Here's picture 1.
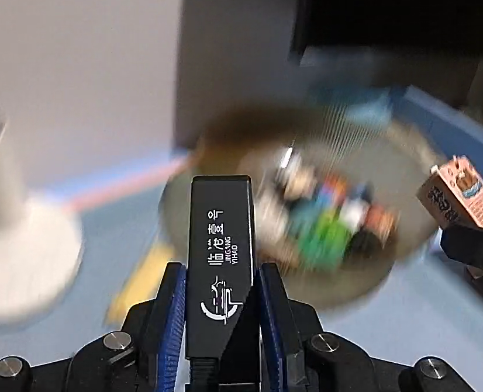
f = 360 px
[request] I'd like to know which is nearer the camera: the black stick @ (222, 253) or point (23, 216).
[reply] The black stick @ (222, 253).
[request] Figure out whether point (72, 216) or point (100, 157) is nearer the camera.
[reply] Point (72, 216).
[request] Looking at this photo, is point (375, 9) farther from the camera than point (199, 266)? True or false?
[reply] True.
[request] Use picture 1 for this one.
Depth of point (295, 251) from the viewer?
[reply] 13 inches.
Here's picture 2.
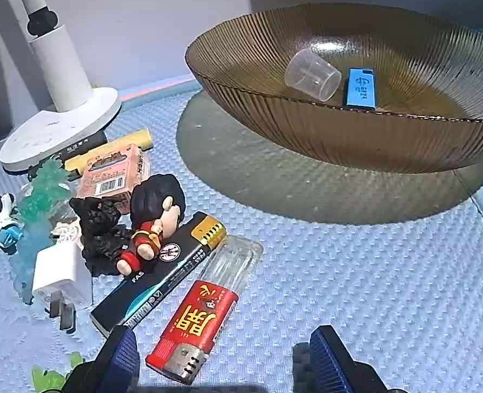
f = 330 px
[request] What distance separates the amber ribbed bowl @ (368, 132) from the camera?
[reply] 5 inches.
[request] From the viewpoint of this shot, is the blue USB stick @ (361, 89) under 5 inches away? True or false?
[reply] False.
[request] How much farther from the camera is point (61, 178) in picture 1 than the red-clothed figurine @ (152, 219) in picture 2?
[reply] 9 inches.
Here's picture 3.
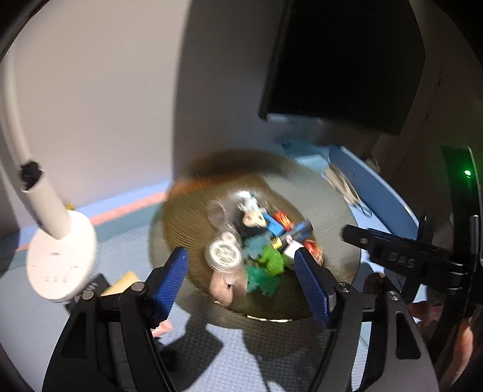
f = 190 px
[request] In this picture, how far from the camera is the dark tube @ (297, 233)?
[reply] 10 inches.
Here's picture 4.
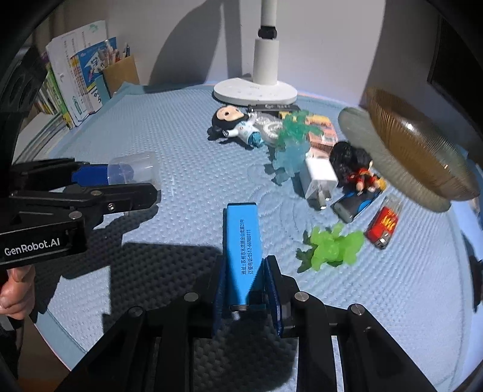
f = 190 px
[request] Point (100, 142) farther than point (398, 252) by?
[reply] 4 inches.
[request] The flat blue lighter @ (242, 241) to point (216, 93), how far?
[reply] 10 inches.
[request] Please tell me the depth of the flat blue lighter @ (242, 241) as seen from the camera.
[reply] 5 inches.
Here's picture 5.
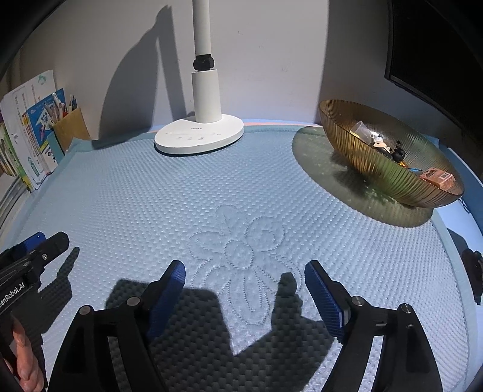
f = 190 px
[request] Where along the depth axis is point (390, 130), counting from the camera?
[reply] 10 inches.
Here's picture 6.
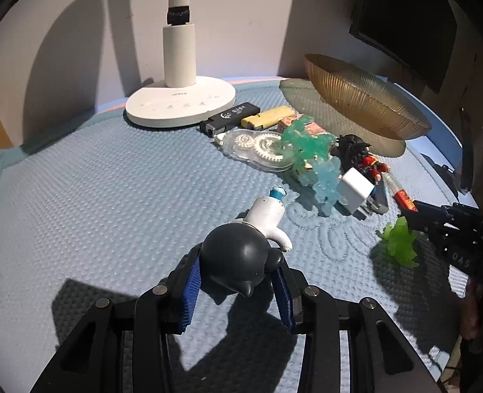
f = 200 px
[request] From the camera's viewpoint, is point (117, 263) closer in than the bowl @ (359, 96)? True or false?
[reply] True.
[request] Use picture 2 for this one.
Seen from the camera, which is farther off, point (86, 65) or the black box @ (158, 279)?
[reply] Point (86, 65).
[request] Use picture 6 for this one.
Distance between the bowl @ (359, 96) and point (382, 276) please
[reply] 8 inches.
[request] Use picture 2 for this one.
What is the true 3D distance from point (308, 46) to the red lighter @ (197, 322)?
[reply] 12 inches.
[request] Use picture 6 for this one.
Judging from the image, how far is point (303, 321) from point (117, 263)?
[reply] 5 inches.
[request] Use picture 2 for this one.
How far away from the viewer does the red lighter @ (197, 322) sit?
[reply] 5 inches.
